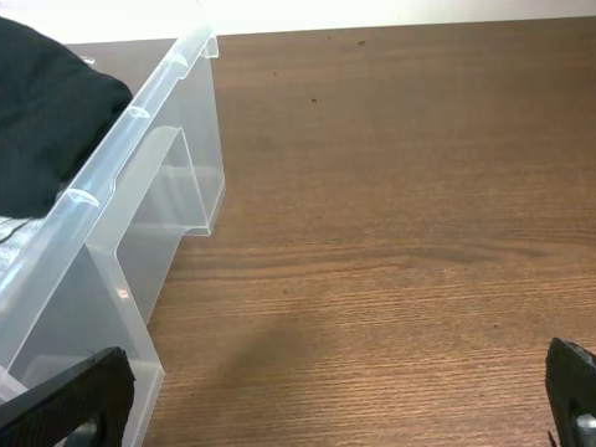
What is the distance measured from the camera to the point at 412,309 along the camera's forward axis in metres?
0.254

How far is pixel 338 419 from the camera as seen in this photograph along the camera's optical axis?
21.2 cm

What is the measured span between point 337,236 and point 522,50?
1.346 ft

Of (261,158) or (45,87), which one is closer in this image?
(45,87)

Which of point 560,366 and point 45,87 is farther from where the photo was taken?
point 45,87

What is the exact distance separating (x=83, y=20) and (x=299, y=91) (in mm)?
329

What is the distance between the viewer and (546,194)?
0.320m

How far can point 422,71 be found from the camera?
0.472m

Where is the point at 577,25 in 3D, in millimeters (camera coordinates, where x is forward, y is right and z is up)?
(553, 406, 287)

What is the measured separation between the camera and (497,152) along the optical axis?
0.360 metres

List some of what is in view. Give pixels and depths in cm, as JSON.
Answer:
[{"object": "container wall", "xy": [114, 162], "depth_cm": 15.1}]

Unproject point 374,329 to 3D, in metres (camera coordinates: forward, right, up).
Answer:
(0.246, 0.047, -0.065)

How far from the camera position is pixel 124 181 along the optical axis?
0.603 feet

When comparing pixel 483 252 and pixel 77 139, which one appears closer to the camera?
pixel 77 139

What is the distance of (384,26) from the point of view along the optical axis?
570 millimetres

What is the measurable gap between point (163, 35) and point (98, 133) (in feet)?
1.300

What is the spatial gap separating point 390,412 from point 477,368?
0.058 m

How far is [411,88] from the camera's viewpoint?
445 mm
